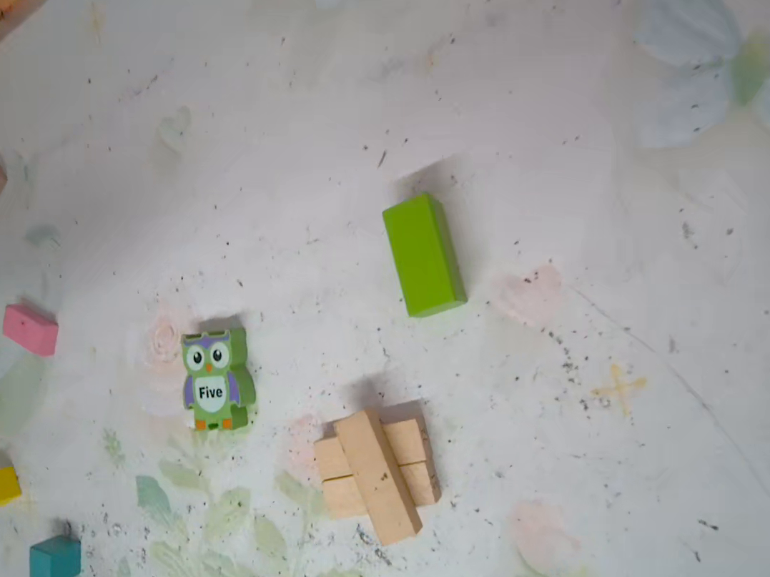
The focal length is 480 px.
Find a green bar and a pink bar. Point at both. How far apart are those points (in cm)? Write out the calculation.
Green bar: at (418, 229), depth ≈ 27.0 cm
Pink bar: at (27, 328), depth ≈ 45.3 cm
Difference in the image plane ≈ 34.3 cm
Depth difference = 45.3 − 27.0 = 18.3 cm
Straight-line distance = √(difference in the image plane² + depth difference²) = √(34.3² + 18.3²) = 38.9 cm
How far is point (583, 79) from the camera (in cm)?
25.9
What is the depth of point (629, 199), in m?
0.252
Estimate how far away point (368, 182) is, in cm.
31.4
